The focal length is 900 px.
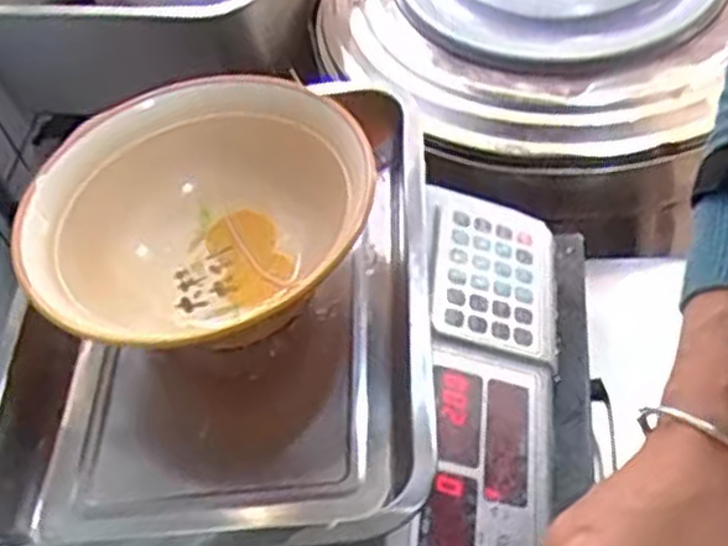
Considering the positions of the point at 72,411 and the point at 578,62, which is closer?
the point at 72,411

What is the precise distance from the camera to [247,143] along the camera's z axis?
0.625 meters

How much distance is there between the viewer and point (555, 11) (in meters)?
0.916

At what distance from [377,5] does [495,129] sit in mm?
221

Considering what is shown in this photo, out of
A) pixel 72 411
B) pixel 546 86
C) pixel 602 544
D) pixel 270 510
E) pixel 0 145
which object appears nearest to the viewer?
pixel 602 544

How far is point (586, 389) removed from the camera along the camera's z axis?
2.129ft

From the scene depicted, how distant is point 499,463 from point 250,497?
0.505 feet

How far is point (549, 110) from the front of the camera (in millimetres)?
825

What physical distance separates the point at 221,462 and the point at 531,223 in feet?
0.935

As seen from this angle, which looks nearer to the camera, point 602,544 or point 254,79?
point 602,544

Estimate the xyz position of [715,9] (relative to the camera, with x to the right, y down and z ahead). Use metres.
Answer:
(0.345, -0.259, 0.867)

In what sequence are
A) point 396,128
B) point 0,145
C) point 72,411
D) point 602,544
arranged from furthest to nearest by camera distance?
1. point 0,145
2. point 396,128
3. point 72,411
4. point 602,544

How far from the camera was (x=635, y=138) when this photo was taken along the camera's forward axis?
803 millimetres

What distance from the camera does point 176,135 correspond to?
623 millimetres

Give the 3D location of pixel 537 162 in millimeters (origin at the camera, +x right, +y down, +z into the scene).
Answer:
(159, -100, 813)

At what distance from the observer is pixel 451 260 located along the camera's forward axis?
24.99 inches

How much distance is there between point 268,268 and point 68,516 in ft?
0.623

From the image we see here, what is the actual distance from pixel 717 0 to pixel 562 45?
0.525 feet

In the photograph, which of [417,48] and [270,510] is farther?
[417,48]

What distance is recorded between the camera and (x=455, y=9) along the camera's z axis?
36.90 inches

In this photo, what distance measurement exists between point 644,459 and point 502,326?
242 millimetres

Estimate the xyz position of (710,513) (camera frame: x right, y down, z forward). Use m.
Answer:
(0.139, 0.096, 0.347)

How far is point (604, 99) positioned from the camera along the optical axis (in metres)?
0.829
